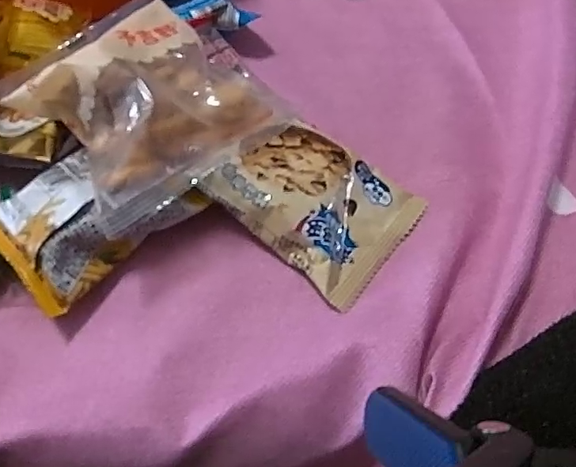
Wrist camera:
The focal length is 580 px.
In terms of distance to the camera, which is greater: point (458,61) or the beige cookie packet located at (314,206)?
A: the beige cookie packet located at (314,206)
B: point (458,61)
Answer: B: point (458,61)
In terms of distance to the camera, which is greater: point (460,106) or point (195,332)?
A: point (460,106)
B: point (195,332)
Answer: A: point (460,106)
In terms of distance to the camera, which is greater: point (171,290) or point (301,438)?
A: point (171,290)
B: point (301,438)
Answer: A: point (171,290)
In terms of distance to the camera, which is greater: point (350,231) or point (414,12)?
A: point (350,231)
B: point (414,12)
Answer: B: point (414,12)
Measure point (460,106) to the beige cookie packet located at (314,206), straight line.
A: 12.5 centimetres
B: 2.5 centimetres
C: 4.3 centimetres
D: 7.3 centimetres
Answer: A: 12.5 centimetres
